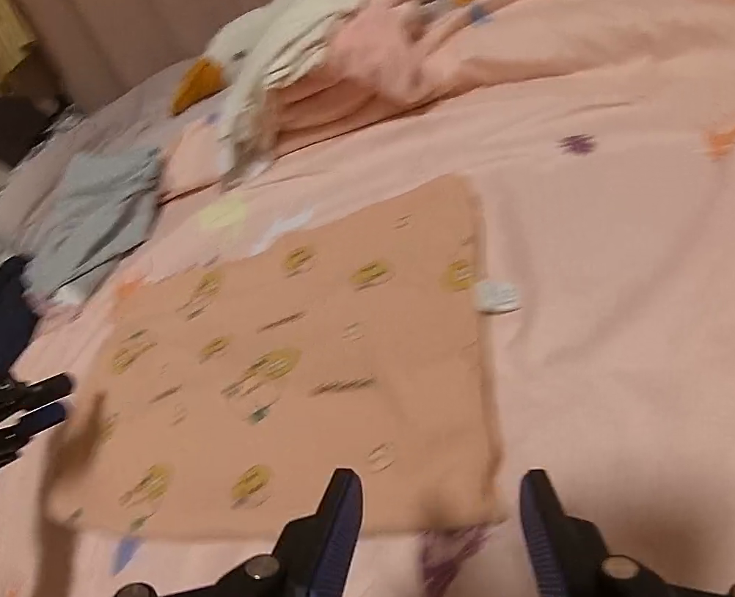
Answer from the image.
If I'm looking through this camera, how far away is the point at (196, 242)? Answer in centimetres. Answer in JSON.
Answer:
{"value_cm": 45.9}
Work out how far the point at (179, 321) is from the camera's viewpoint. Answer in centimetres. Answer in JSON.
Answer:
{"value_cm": 35.7}
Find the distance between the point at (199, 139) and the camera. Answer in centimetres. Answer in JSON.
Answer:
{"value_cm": 58.0}
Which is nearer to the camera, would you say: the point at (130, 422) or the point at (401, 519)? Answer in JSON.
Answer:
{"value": "point at (401, 519)"}
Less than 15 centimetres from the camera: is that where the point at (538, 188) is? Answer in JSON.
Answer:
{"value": false}
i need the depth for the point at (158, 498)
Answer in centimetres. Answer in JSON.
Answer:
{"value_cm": 25.1}
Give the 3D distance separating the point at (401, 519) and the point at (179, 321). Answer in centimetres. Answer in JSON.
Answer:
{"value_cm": 26.1}
